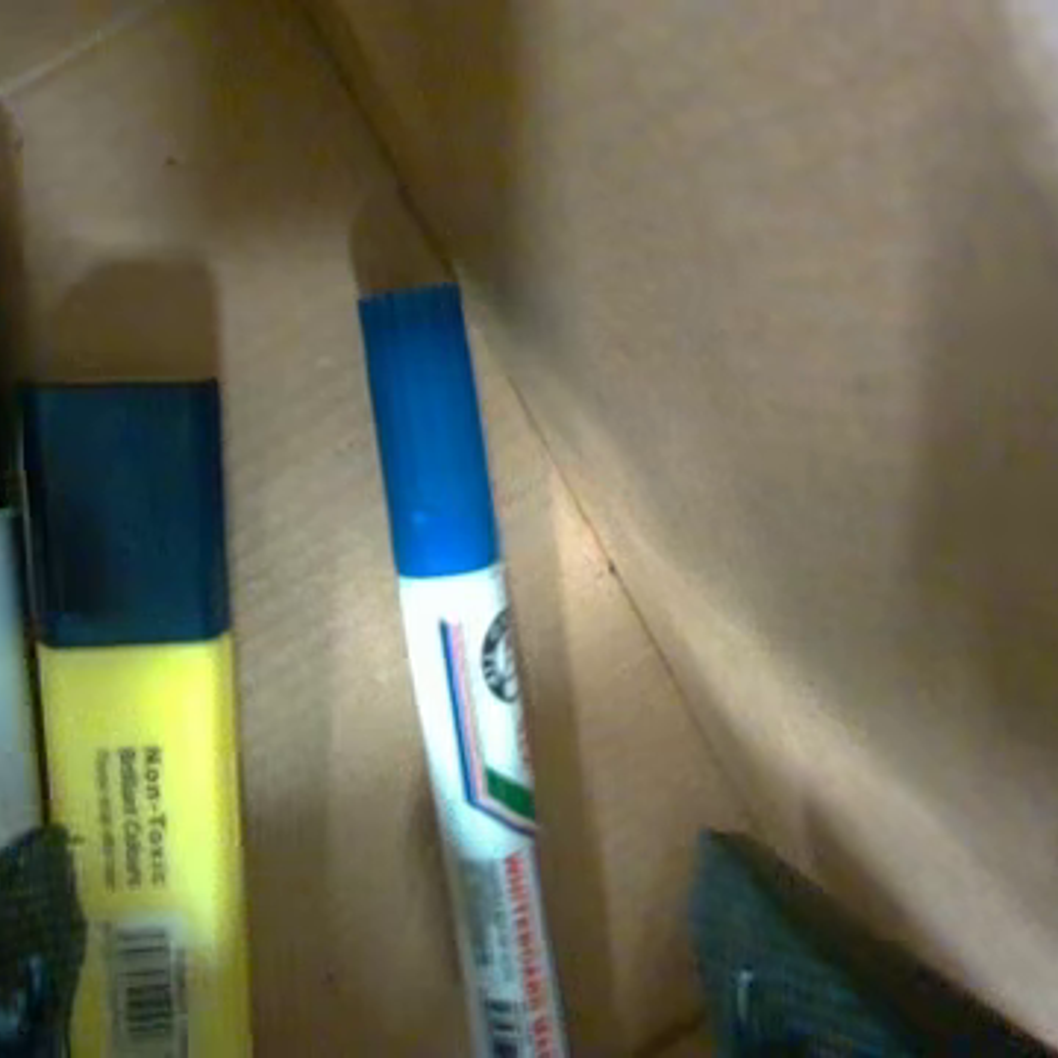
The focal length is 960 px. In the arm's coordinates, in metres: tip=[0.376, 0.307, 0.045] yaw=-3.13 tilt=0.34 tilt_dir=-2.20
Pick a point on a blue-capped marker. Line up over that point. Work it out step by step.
Blue-capped marker: pixel (454, 606)
Where the gripper would land: (324, 709)
Offset right in the image ≈ 0.016 m
Offset up in the image ≈ 0.019 m
Image right, in the arm's axes = (cos(yaw), sin(yaw)) = (cos(-3.13), sin(-3.13)) = (-1.000, -0.012)
Image up, in the arm's axes = (-sin(yaw), cos(yaw)) = (0.012, -1.000)
Move = offset right * image right + offset up * image up = 0.016 * (-1.000, -0.012) + 0.019 * (0.012, -1.000) = (-0.016, -0.019) m
Goal = tip + move = (0.376, 0.307) + (-0.016, -0.019) = (0.360, 0.288) m
Distance to move = sqrt((-0.016)^2 + (-0.019)^2) = 0.025 m
Already lined up (within 0.02 m)? 0.025 >= 0.02, so no
